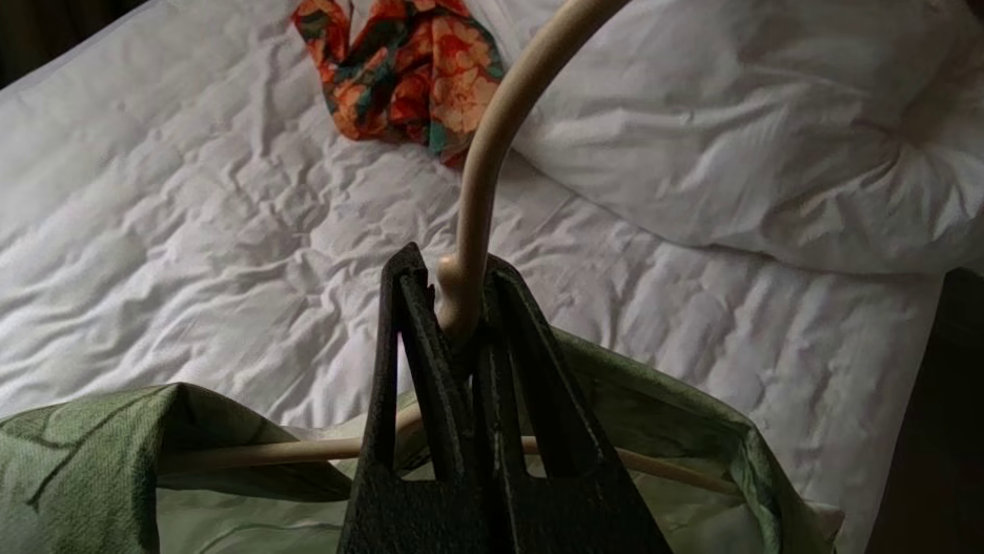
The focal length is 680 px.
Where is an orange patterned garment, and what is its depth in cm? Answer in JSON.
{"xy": [413, 74], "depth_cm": 86.3}
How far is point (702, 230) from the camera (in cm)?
84.3
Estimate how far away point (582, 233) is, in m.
0.872
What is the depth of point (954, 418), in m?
1.498
